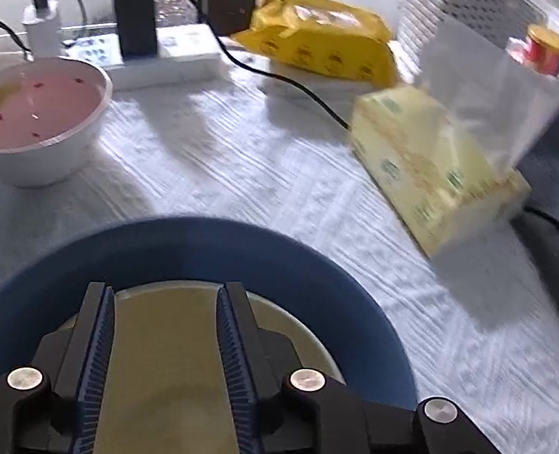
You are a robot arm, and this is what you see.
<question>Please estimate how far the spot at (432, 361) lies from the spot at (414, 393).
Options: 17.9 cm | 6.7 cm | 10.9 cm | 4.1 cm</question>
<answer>10.9 cm</answer>
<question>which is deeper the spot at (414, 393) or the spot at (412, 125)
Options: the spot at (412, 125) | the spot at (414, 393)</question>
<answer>the spot at (412, 125)</answer>
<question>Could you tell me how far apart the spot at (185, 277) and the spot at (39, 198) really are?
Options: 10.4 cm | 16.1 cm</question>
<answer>16.1 cm</answer>
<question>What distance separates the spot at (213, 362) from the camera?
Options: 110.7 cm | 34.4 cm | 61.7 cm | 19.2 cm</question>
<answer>19.2 cm</answer>
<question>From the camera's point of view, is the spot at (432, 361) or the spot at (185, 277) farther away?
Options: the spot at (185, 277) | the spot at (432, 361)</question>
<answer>the spot at (432, 361)</answer>
